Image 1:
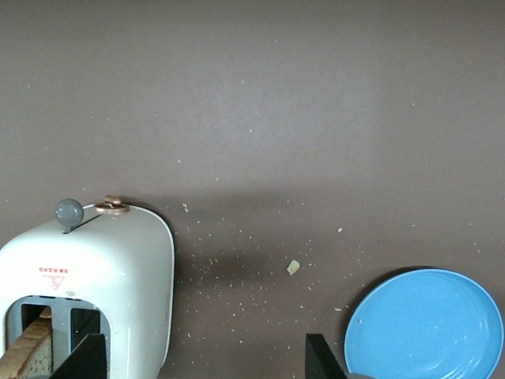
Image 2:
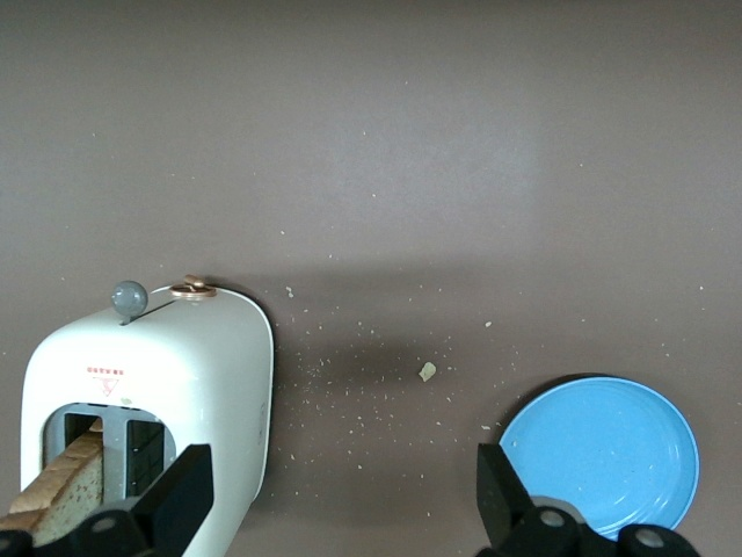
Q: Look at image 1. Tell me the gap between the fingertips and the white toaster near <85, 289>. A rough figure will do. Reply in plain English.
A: Distance from the fingertips to the white toaster near <85, 289>: 0.15 meters.
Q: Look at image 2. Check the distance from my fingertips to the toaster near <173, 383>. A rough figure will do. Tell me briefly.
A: Distance from the fingertips to the toaster near <173, 383>: 0.17 meters.
